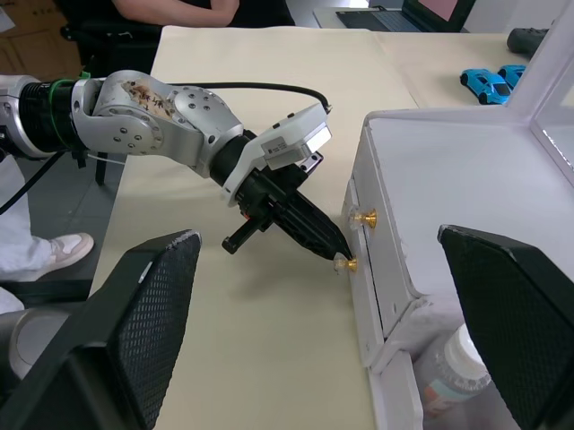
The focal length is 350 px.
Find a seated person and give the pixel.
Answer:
(179, 8)

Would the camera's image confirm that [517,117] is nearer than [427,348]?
No

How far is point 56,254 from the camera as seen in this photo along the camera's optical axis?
108.6cm

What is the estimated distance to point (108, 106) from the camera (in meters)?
0.263

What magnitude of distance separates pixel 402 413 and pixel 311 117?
7.70 inches

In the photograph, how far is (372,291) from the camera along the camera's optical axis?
23.7 cm

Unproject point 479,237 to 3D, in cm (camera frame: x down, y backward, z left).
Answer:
(0.7, -8.5, -4.7)

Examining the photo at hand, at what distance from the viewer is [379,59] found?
615 mm

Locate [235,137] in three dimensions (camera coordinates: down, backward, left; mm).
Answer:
(-59, -283, 41)

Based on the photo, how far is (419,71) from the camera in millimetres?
597

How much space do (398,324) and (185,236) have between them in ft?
0.509

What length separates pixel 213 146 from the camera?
27.7cm

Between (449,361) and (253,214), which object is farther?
(253,214)

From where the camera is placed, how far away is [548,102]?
0.799 ft

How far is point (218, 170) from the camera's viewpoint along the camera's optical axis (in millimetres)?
286

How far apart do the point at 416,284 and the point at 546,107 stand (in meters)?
0.173

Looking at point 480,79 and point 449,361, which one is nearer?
point 449,361

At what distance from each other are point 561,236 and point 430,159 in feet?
0.303
